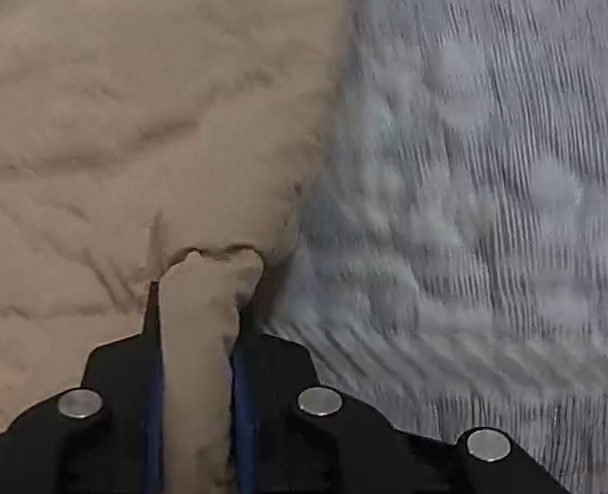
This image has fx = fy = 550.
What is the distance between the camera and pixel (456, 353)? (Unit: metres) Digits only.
0.136
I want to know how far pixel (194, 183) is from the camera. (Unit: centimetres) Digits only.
14.5
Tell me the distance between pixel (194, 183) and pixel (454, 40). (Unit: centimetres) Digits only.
9.7
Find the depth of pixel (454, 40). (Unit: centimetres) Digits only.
16.8
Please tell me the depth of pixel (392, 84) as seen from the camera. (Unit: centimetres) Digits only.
17.1
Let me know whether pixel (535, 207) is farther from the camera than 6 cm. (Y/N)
Y.
